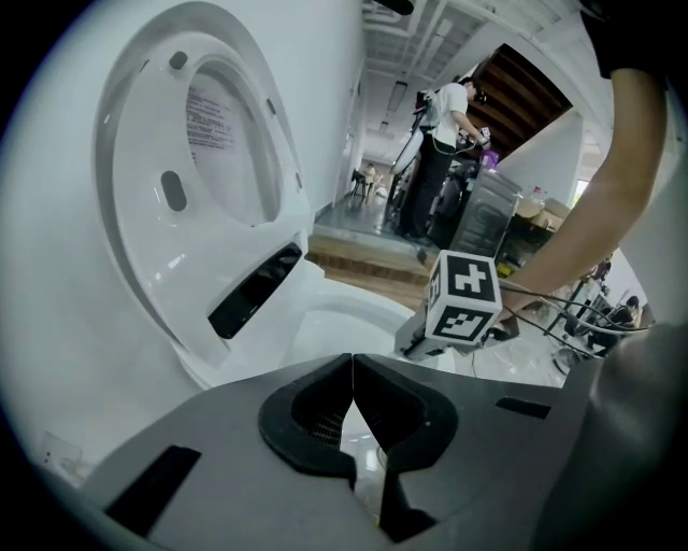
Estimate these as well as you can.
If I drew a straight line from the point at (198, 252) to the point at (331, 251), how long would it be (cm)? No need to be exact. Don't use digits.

One hundred twelve centimetres.

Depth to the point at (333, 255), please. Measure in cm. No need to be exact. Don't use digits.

One hundred eighteen centimetres.

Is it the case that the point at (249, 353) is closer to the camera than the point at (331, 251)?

Yes.

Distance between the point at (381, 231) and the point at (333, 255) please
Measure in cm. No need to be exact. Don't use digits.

Sixty-six centimetres.

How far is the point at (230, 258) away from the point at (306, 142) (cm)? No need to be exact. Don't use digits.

Ninety-nine centimetres.

